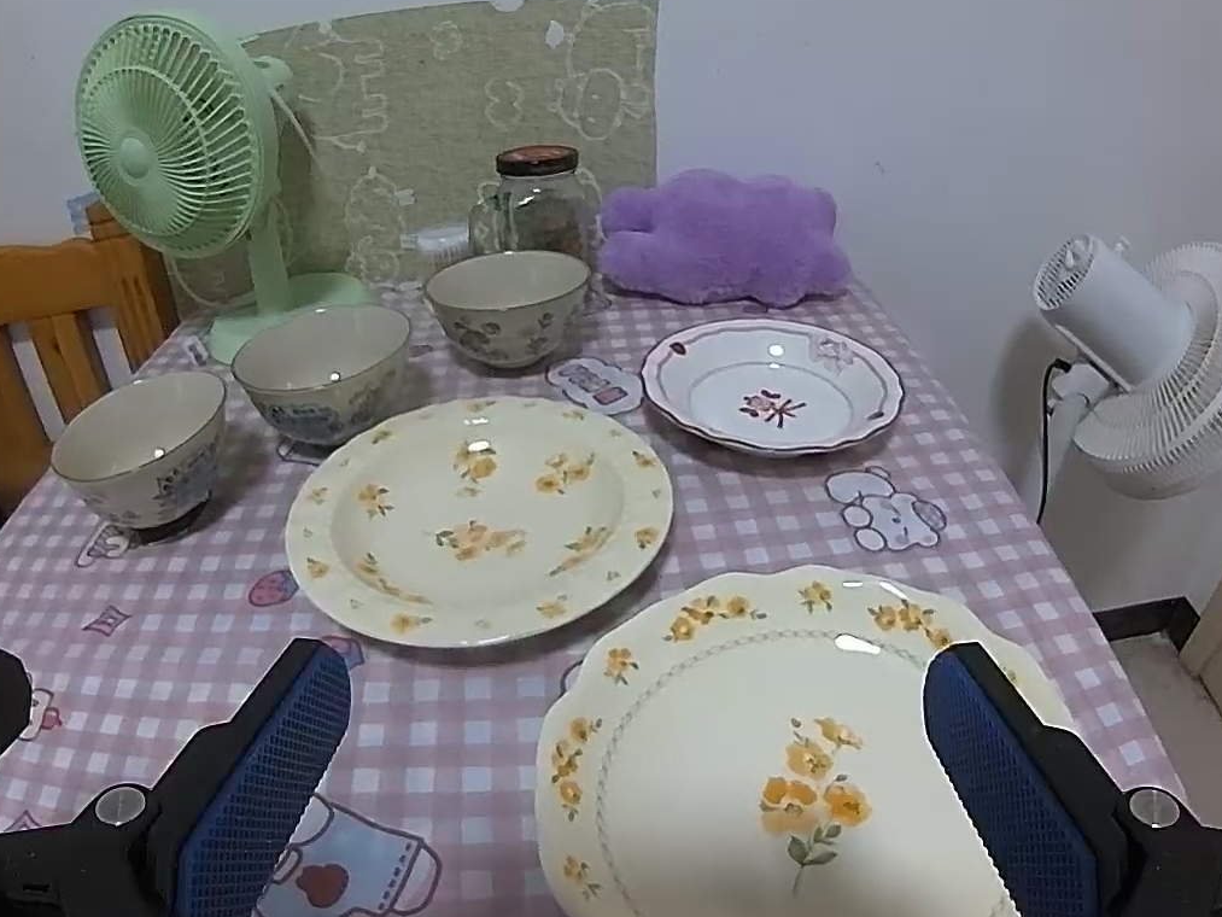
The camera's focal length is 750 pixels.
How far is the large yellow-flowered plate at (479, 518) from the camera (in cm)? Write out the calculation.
Actual size ≈ 20.3 cm
Edges: (287, 557), (671, 487)
Size in the image = sqrt((671 - 287)^2 + (557 - 487)^2) = 390 px
Depth = focal length * actual size / size in the image = 750 * 20.3 / 390 = 39.0 cm
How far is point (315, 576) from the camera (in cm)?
33.2
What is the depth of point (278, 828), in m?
0.082
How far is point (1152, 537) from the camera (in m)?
1.033
